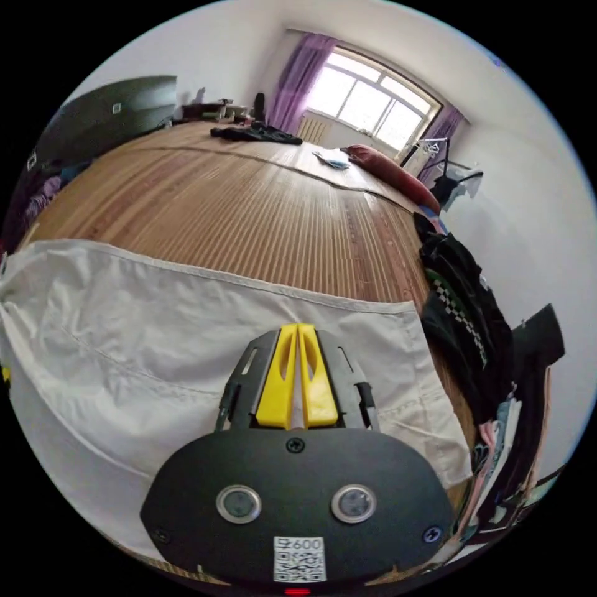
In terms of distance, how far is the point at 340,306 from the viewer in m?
0.241

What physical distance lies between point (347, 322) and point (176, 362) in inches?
8.29

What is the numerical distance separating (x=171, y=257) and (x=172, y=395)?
0.594 ft

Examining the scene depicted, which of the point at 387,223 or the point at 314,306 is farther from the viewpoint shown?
the point at 387,223

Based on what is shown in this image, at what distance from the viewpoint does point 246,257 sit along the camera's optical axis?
24.3 cm

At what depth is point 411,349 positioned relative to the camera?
0.224 metres

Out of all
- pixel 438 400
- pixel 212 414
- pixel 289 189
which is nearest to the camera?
pixel 212 414

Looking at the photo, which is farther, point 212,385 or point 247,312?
point 247,312

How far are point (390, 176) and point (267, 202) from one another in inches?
37.01

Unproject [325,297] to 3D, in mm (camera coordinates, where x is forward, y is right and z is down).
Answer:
(245, 41, -11)

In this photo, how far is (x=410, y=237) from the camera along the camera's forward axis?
429 mm

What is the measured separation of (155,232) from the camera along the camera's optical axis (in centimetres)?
21.5

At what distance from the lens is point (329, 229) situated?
0.348 m

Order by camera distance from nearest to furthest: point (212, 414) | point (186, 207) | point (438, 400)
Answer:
point (212, 414) → point (438, 400) → point (186, 207)

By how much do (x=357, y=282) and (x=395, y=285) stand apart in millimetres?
80

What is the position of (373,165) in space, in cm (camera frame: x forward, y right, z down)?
(75.6, 44.0, -80.1)

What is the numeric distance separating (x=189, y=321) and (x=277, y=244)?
0.179 meters

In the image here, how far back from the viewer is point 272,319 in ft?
0.670

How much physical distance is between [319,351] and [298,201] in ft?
1.289

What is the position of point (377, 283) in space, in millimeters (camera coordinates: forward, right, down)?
(286, 141, -37)

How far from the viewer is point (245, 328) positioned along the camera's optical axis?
0.624 ft

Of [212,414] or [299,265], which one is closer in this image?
[212,414]

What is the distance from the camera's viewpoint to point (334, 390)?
6.8 centimetres
